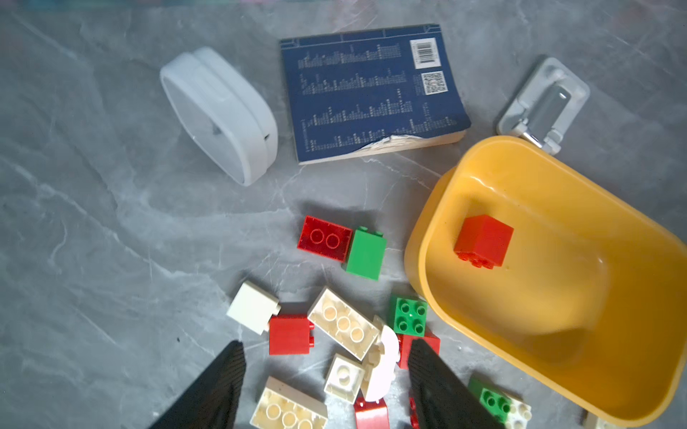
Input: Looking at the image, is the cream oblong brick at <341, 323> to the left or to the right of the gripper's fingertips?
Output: right
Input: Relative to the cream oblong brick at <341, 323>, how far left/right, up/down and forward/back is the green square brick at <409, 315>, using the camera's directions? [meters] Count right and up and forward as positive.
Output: [0.067, 0.004, 0.008]
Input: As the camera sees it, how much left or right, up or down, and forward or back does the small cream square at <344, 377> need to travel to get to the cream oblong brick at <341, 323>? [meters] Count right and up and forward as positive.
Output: [-0.003, 0.056, -0.013]
